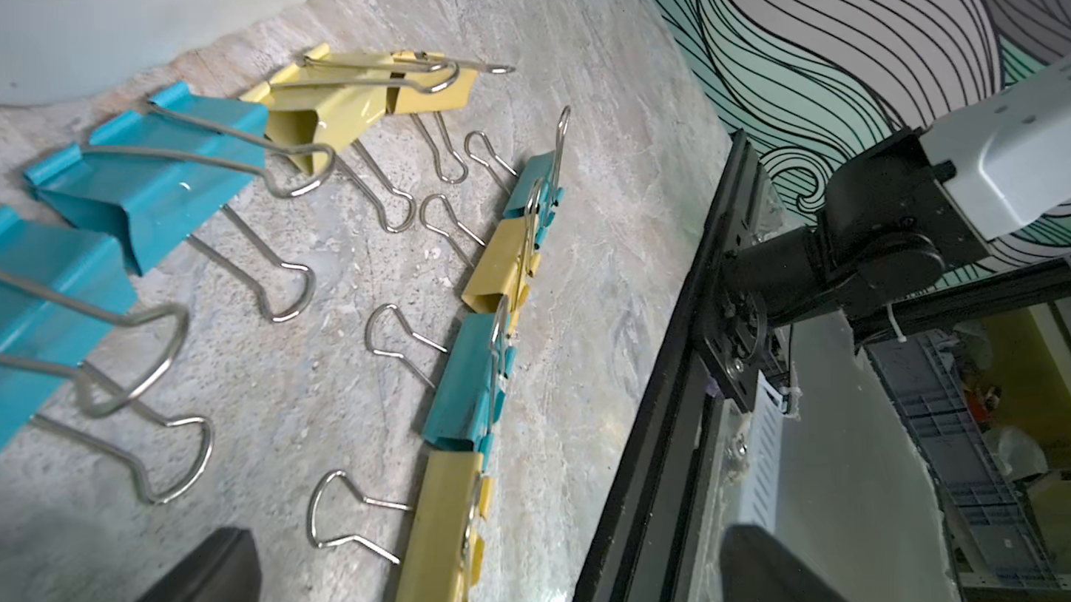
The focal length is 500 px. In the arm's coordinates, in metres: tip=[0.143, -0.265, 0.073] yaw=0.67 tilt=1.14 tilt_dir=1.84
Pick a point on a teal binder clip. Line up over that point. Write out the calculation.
Teal binder clip: pixel (158, 170)
Going straight down, the gripper lands at: (331, 561)
Offset right in the picture: about -0.070 m
Offset up in the picture: about 0.077 m
Picture right, in the arm's axes = (cos(yaw), sin(yaw)) = (cos(0.67), sin(0.67)) = (0.784, 0.621)
Picture up, in the arm's axes = (-sin(yaw), cos(yaw)) = (-0.621, 0.784)
Move = offset right * picture right + offset up * picture up = -0.070 * (0.784, 0.621) + 0.077 * (-0.621, 0.784) = (-0.103, 0.017) m
New position = tip + move = (0.143, -0.265) + (-0.103, 0.017) = (0.040, -0.248) m
Distance to move = sqrt((-0.103)^2 + 0.017^2) = 0.104 m
Lined up before the move (within 0.02 m)? 0.104 >= 0.02, so no
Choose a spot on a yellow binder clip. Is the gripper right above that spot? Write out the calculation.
Yellow binder clip: pixel (439, 573)
Going straight down, the gripper lands at: (331, 561)
Offset right in the picture: about 0.027 m
Offset up in the picture: about -0.003 m
Picture right, in the arm's axes = (cos(yaw), sin(yaw)) = (cos(0.67), sin(0.67)) = (0.784, 0.621)
Picture up, in the arm's axes = (-sin(yaw), cos(yaw)) = (-0.621, 0.784)
Move = offset right * picture right + offset up * picture up = 0.027 * (0.784, 0.621) + (-0.003) * (-0.621, 0.784) = (0.023, 0.014) m
New position = tip + move = (0.143, -0.265) + (0.023, 0.014) = (0.166, -0.251) m
Distance to move = sqrt(0.023^2 + 0.014^2) = 0.027 m
Lined up (within 0.02 m)? 0.027 >= 0.02, so no
